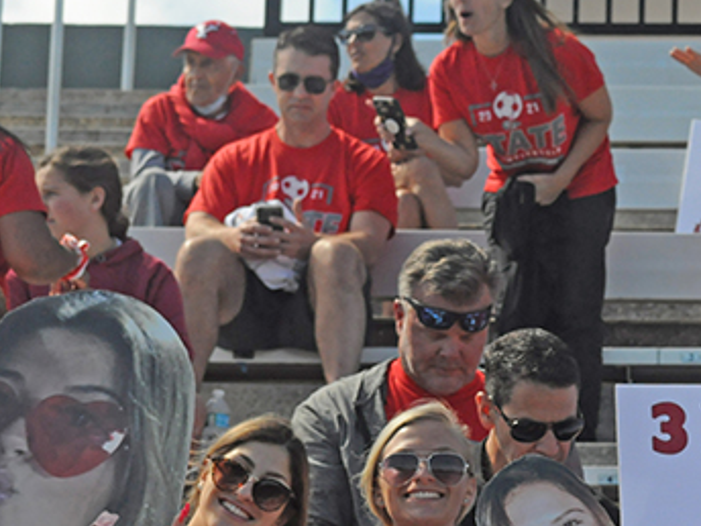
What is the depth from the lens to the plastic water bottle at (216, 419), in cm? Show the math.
Edges: (216, 388), (209, 442)
True size across the line of sight ≈ 16.3 cm
Size in pixels = √((216 - 209)² + (442 - 388)²) = 54 px
Focal length ≈ 3580 px
Depth = focal length · true size / size in pixels = 3580 · 16.3 / 54 = 1080.6 cm
